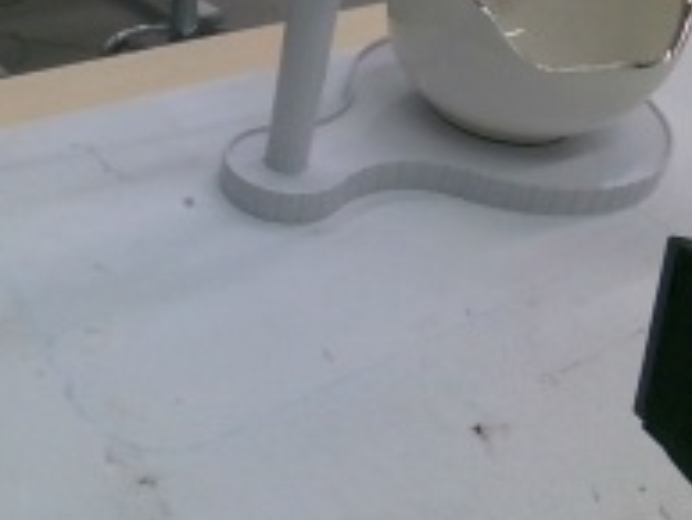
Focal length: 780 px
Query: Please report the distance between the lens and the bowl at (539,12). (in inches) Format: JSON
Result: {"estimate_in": 17.2}
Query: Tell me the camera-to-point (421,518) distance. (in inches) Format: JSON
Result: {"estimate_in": 9.8}
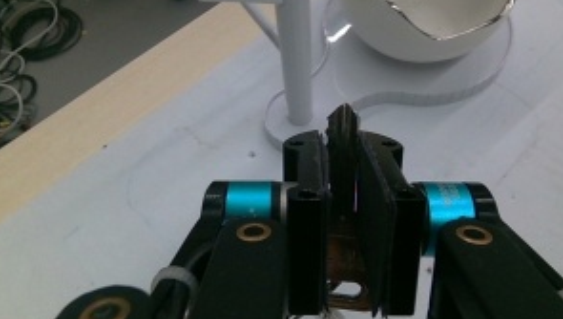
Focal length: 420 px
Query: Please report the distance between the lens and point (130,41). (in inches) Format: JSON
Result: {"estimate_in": 51.1}
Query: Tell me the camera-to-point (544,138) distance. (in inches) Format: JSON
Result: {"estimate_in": 12.4}
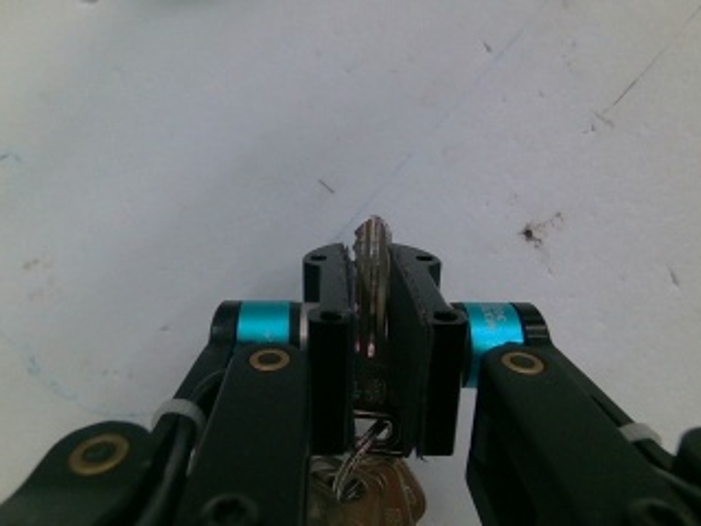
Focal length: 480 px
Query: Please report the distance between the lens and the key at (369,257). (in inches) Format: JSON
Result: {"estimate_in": 4.1}
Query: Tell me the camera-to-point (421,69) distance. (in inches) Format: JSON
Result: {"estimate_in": 5.6}
